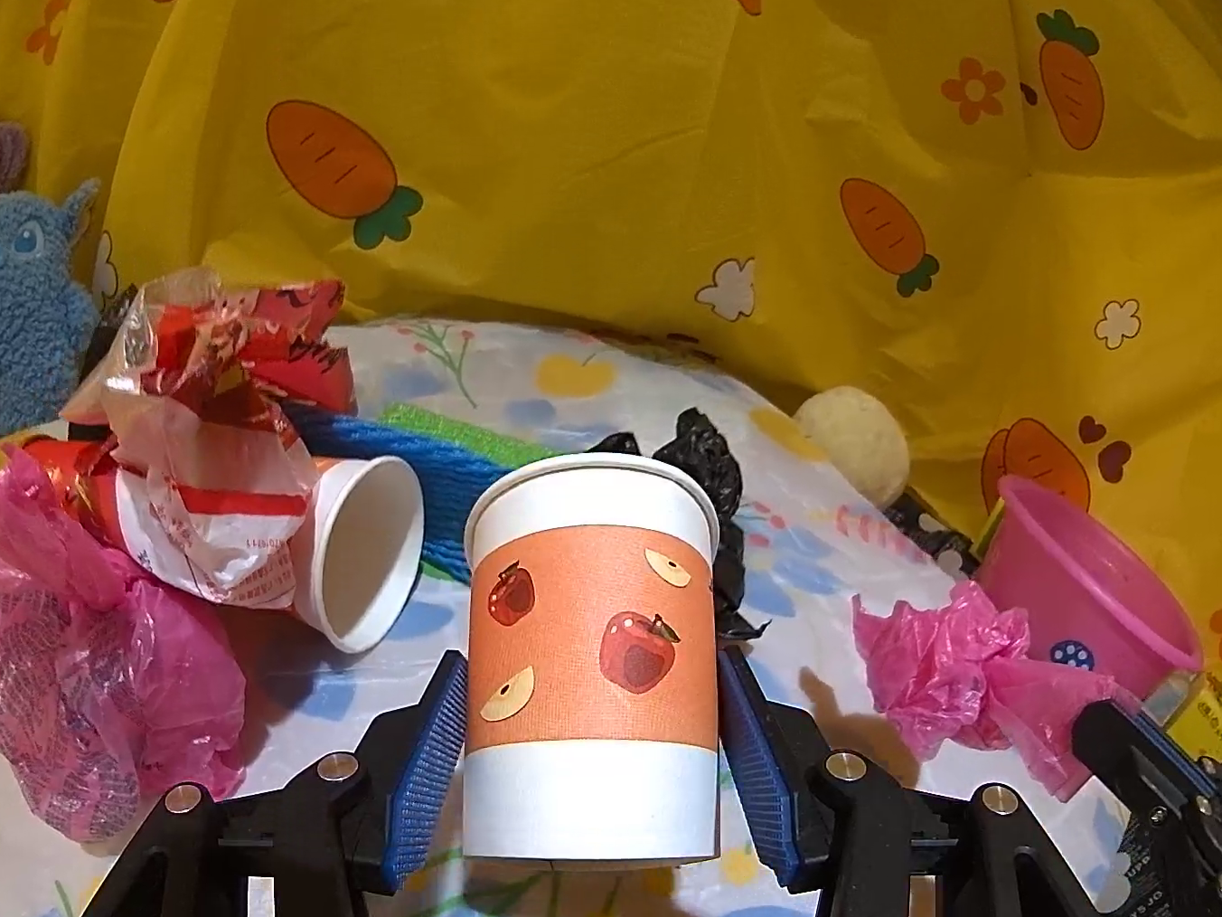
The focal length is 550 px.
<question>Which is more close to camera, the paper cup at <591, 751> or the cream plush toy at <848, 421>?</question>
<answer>The paper cup</answer>
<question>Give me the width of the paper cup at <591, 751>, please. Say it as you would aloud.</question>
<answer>Five centimetres</answer>
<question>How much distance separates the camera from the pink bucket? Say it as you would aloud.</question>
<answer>Twenty-six centimetres</answer>
